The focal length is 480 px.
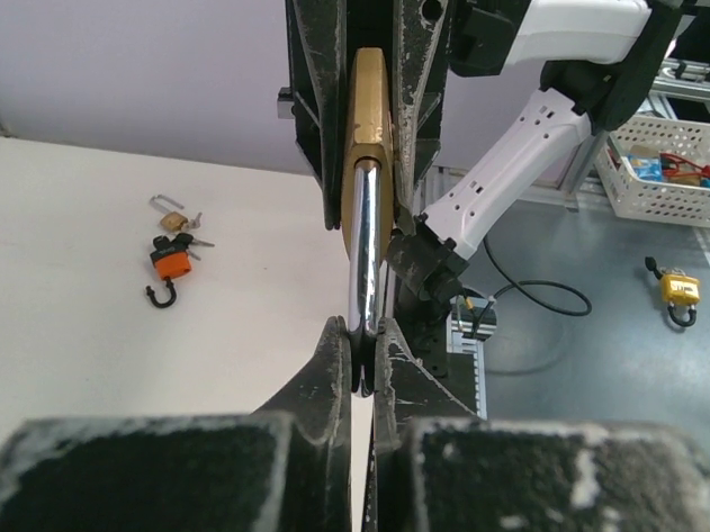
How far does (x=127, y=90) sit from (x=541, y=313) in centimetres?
73.2

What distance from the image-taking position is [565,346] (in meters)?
0.622

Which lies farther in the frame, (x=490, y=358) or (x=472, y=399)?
(x=490, y=358)

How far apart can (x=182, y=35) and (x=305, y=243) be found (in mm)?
354

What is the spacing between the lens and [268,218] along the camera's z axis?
74.3cm

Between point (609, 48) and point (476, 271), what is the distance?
35.0 cm

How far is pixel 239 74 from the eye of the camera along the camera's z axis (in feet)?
2.476

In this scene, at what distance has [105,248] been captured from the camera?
689mm

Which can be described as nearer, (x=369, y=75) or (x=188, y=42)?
(x=369, y=75)

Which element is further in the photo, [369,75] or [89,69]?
[89,69]

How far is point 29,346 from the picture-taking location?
0.587m

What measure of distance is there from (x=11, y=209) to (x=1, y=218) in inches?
0.78

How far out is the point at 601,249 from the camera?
738 millimetres

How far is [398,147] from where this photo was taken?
6.44 inches

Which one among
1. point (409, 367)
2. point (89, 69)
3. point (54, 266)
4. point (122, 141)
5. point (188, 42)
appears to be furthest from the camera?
point (122, 141)

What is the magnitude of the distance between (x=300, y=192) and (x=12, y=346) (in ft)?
1.427

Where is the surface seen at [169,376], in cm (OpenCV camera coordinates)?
(-21.7, 12.9, 57.1)

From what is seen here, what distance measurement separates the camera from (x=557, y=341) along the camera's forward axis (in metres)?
0.627

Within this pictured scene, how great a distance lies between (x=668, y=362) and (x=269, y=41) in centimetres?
70.6

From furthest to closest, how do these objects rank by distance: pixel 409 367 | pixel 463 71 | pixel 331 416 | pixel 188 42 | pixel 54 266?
1. pixel 188 42
2. pixel 54 266
3. pixel 463 71
4. pixel 409 367
5. pixel 331 416

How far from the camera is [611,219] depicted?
78.2cm

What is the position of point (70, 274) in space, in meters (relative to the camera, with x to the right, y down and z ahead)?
(-0.380, 0.012, 0.658)

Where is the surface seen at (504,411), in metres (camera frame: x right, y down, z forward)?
(0.177, 0.171, 0.562)
